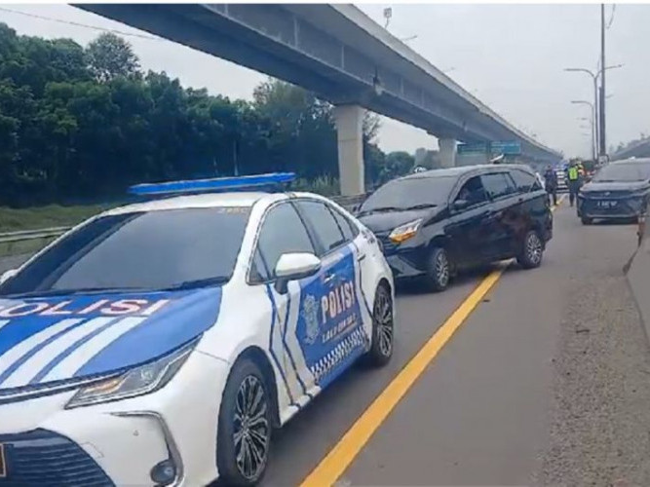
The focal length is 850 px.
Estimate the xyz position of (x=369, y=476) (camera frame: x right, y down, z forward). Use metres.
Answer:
(0.24, 1.26, 4.58)

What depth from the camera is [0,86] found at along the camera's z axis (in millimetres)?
48252

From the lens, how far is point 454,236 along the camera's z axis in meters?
11.5

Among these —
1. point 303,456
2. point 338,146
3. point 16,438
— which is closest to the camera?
point 16,438

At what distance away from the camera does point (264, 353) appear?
15.0 feet

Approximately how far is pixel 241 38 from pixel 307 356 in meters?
23.4

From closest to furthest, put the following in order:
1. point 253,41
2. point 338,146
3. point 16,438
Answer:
point 16,438, point 253,41, point 338,146

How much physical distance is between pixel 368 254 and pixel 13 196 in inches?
1789

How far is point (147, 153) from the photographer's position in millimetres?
53121

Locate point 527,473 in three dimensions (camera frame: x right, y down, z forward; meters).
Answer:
(1.08, 1.23, 4.53)

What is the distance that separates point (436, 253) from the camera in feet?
36.3

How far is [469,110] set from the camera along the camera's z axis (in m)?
63.1

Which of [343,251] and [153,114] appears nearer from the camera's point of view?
[343,251]

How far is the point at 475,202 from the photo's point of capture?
12.1 metres

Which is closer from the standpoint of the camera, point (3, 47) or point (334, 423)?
point (334, 423)

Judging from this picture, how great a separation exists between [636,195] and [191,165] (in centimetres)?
3862

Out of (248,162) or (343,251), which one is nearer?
(343,251)

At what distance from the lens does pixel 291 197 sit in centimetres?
610

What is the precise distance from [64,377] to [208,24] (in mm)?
22873

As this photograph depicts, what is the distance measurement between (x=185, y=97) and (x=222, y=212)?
5193 cm

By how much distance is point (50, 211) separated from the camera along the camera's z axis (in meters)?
42.6

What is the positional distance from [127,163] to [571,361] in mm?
49051

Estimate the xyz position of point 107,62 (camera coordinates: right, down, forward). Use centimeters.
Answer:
(-1932, -1607, 7548)
